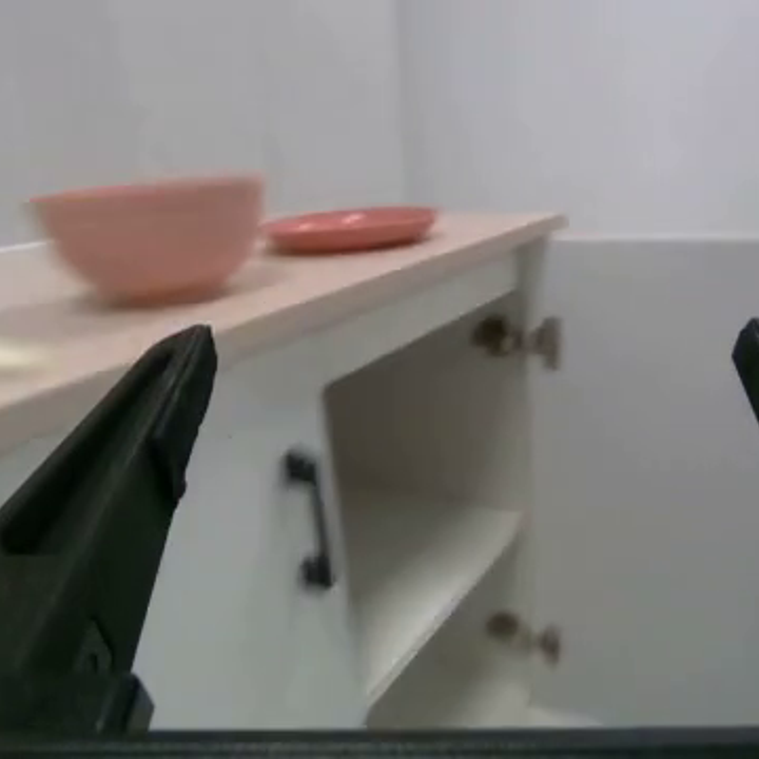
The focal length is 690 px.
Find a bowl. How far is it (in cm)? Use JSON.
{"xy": [154, 239], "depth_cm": 43.3}
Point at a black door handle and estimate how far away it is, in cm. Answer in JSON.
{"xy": [300, 464], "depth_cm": 48.3}
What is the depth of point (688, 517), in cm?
80.6
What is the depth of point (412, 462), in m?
0.942
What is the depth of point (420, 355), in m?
0.880
